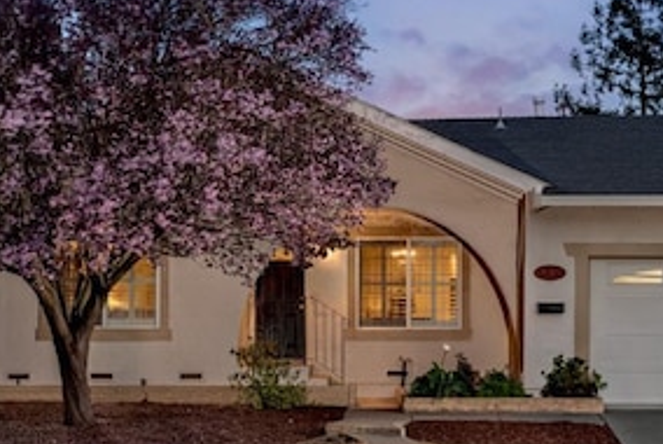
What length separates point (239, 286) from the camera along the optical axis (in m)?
15.8

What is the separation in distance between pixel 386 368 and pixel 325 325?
1126mm

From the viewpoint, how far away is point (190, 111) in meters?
10.9

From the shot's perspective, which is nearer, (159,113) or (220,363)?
(159,113)

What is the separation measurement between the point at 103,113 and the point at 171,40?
105 cm

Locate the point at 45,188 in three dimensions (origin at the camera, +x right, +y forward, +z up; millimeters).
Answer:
(-2824, 10812, 334)

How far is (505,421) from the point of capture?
14089 millimetres

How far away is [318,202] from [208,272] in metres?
4.23

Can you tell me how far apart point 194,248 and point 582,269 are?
6.19m

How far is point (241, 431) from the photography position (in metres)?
13.3

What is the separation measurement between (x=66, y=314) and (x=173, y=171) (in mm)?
3343

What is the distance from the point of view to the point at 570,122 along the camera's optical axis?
61.9 ft

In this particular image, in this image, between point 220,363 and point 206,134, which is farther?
point 220,363

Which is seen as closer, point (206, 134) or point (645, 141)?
point (206, 134)

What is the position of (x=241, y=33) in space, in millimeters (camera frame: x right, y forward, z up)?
(-940, 11514, 1959)

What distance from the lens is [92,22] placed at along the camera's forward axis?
35.5ft

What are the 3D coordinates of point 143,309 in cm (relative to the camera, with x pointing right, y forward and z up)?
(-278, 1623, -130)

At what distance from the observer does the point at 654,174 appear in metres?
15.7

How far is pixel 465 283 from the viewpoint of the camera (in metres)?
16.4

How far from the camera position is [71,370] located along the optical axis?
1306cm

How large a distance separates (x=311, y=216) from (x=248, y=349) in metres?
4.09
